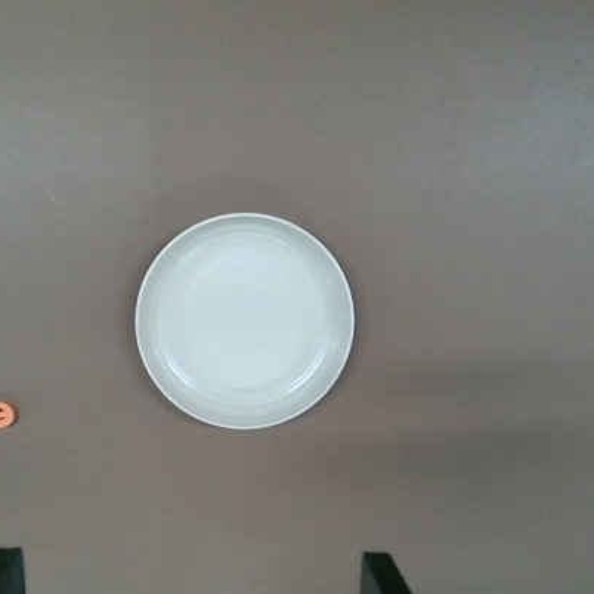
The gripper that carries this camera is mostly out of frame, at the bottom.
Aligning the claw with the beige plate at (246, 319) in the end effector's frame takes 24mm right and 51mm up.
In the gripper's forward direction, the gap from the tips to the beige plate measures 383mm.
